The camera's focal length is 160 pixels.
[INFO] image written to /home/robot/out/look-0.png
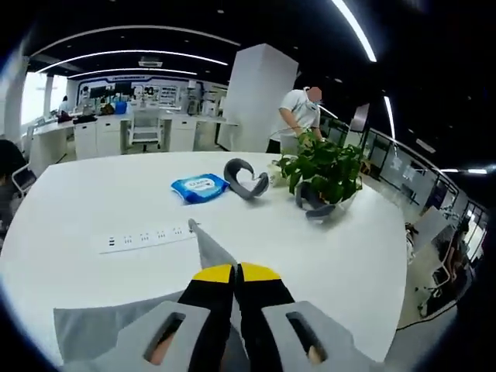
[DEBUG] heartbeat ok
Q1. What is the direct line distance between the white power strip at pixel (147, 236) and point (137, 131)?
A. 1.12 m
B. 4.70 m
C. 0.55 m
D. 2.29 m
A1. D

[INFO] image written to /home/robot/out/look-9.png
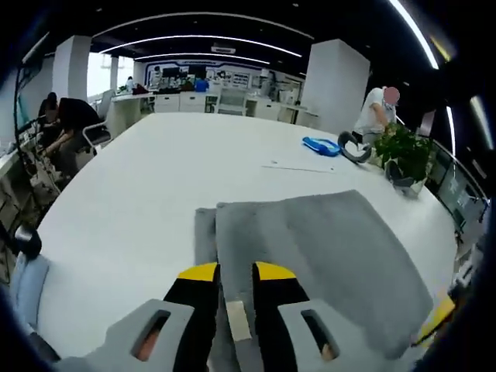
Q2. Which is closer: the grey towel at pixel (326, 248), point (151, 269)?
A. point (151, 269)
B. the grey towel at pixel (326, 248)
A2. A

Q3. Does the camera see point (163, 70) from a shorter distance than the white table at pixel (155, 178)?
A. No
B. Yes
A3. A

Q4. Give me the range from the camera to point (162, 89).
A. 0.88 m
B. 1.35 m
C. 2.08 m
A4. C

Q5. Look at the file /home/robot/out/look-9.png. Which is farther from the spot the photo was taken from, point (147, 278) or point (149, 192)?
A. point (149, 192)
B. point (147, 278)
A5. A

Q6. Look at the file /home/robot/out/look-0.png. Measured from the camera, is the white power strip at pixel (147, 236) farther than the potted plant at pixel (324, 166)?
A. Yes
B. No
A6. B

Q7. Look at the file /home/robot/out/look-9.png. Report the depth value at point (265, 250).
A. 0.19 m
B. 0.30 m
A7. A

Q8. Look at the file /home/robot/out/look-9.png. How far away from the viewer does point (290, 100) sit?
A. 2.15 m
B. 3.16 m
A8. B

